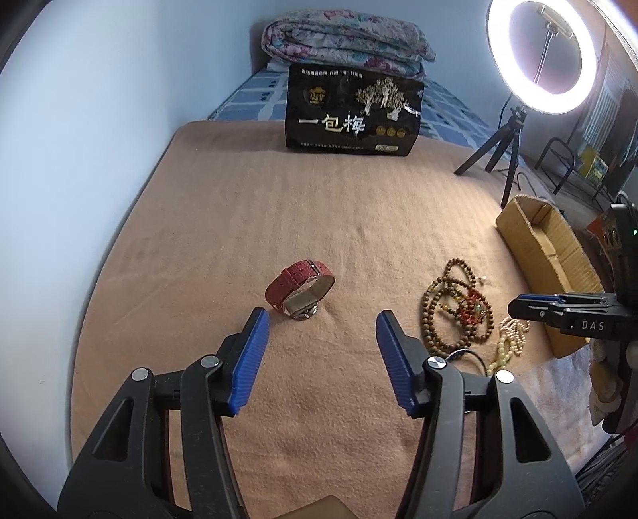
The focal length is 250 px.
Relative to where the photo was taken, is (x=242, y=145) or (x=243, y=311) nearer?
(x=243, y=311)

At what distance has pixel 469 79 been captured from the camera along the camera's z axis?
1152 mm

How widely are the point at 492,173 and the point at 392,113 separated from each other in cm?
31.0

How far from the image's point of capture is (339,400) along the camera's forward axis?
0.613ft

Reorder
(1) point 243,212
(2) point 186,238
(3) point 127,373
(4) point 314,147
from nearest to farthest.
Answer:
(3) point 127,373 → (2) point 186,238 → (1) point 243,212 → (4) point 314,147

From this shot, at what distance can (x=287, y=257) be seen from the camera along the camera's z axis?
27.0 centimetres

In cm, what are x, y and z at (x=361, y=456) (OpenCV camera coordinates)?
(3.6, 17.5, 15.6)

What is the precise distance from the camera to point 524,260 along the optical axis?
274mm

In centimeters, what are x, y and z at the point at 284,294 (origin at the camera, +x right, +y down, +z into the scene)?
(-2.9, 3.4, 19.7)

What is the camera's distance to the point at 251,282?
0.247 meters

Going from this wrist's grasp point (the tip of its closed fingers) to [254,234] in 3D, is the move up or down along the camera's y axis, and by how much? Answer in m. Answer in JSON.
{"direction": "up", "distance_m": 0.056}

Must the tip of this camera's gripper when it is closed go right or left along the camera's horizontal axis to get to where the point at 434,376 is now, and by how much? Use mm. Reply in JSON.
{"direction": "right", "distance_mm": 37}

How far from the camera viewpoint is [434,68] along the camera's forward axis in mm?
1152

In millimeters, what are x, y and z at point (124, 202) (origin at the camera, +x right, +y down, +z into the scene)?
(-302, -77, 284)

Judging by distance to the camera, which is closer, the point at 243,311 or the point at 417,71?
the point at 243,311

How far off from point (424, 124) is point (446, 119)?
17.0cm

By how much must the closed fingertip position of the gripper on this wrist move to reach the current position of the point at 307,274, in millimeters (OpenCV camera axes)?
(-11, -17, 69)

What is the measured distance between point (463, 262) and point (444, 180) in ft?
0.634

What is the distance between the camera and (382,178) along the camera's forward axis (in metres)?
0.377

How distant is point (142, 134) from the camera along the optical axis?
29.7cm

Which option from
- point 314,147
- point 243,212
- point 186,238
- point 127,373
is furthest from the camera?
point 314,147

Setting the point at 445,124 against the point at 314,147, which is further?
the point at 445,124

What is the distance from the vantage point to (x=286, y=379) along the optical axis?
19.4 cm

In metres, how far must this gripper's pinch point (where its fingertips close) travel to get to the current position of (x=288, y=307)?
0.101

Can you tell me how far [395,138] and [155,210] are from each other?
0.410m

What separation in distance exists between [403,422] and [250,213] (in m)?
0.291

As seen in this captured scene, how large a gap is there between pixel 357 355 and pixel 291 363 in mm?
61
